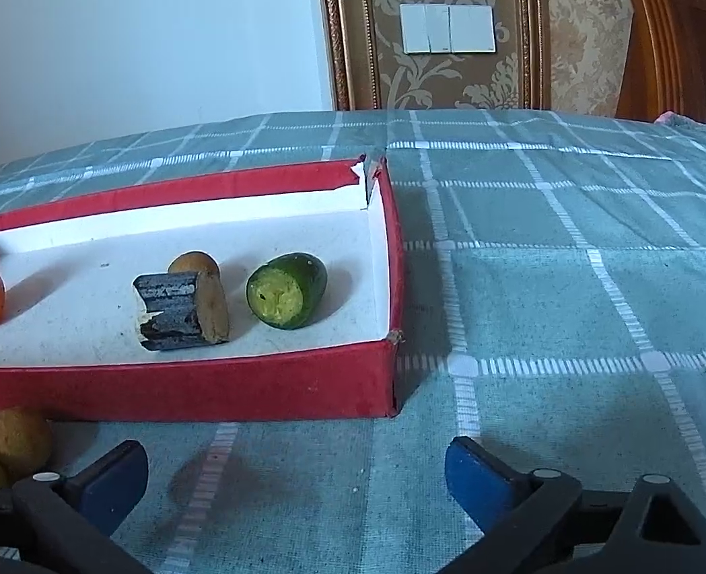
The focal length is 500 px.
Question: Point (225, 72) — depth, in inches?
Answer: 33 in

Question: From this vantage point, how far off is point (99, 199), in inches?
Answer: 13 in

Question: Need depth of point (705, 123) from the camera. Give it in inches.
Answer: 34 in

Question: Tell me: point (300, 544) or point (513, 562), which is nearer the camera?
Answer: point (513, 562)

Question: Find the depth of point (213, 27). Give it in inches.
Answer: 31 in

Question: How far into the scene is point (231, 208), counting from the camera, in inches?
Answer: 13 in

